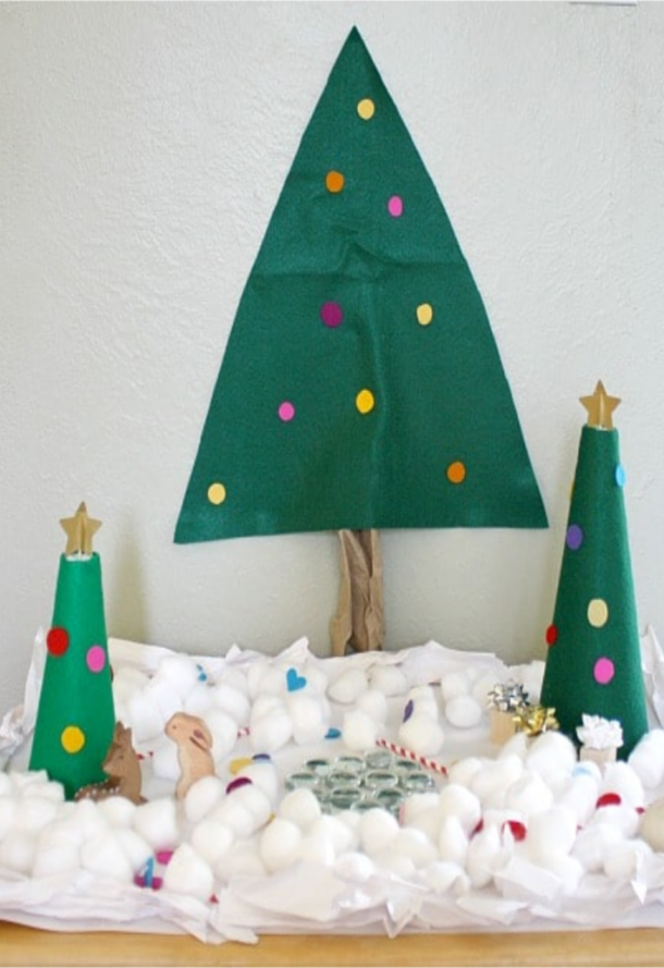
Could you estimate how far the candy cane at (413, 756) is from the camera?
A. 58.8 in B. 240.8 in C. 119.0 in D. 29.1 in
A
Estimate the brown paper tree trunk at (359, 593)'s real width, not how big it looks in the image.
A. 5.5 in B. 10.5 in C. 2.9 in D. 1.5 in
D
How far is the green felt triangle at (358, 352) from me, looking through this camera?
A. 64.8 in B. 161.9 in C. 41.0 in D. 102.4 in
A
